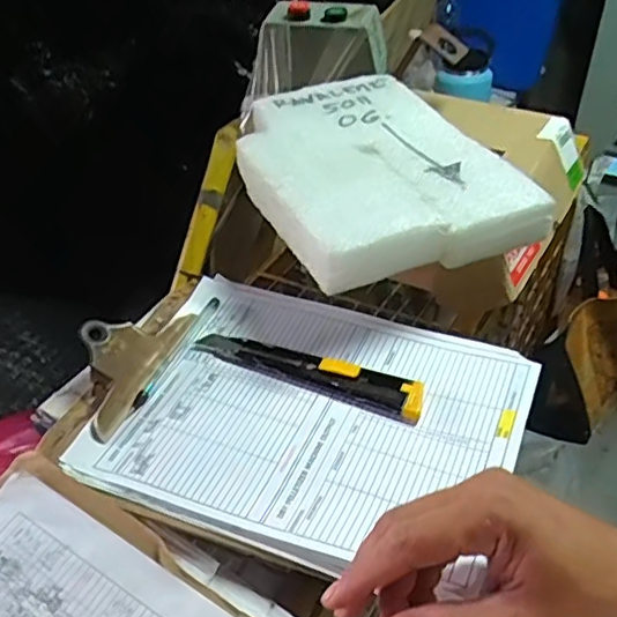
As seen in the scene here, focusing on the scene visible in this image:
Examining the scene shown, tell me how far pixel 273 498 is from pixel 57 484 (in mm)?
147

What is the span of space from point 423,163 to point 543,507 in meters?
0.37

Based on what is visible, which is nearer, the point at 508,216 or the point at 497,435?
the point at 497,435

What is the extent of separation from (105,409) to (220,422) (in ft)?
0.28

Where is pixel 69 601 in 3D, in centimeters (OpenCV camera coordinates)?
(-14.6, 17.9, 40.1)

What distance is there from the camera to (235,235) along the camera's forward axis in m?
1.08

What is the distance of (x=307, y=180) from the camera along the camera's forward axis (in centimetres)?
58.2

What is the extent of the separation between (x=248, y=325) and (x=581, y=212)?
0.55 m

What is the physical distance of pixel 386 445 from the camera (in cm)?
46.5

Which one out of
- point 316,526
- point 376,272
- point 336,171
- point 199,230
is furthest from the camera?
point 199,230

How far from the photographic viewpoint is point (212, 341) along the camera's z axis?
1.823ft

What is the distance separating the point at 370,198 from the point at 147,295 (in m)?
1.57

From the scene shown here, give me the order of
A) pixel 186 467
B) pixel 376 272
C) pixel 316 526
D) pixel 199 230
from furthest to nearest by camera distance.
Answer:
pixel 199 230
pixel 376 272
pixel 186 467
pixel 316 526

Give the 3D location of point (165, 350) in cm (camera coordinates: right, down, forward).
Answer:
(-11.4, 3.4, 54.2)

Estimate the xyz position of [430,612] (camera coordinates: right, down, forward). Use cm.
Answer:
(5.6, 14.0, 30.2)

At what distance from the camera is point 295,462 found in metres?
0.46

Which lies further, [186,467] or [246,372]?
[246,372]

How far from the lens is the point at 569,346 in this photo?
98.5 centimetres

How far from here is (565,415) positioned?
101.3 cm

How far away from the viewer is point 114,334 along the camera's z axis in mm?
534

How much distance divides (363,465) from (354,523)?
49 mm

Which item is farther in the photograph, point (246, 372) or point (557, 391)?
point (557, 391)

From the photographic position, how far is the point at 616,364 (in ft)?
3.34
